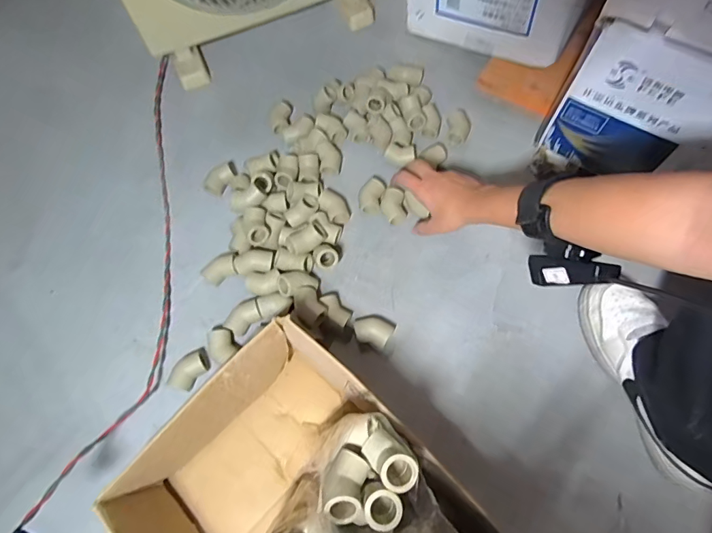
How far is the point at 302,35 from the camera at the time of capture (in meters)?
0.70

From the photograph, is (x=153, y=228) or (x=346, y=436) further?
(x=153, y=228)

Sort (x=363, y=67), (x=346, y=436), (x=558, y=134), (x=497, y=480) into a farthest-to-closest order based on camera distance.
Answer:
(x=363, y=67) → (x=558, y=134) → (x=497, y=480) → (x=346, y=436)

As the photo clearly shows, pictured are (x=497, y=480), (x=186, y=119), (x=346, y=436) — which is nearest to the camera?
(x=346, y=436)

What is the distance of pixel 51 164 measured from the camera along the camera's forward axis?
606mm

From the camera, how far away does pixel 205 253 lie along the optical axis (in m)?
0.59

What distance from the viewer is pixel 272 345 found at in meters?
0.45

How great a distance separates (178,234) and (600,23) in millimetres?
546

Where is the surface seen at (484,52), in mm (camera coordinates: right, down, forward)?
(202, -337, 681)

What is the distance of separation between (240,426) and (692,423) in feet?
1.49

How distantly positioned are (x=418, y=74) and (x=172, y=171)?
40.1cm

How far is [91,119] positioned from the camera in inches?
25.37

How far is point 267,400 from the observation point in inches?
20.32

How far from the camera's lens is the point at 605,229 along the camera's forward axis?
1.026 feet

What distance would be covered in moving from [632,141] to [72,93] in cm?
78.1

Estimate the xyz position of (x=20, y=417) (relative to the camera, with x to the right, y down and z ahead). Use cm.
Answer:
(-39.5, 17.8, 51.3)

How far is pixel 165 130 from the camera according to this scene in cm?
65.0

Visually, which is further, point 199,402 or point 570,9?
point 570,9

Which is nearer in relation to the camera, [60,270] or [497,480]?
[497,480]

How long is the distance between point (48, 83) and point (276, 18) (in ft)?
1.21

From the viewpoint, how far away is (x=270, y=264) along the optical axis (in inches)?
21.95

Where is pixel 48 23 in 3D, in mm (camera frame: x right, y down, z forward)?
(-513, -407, 727)

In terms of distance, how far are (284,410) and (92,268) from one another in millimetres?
319
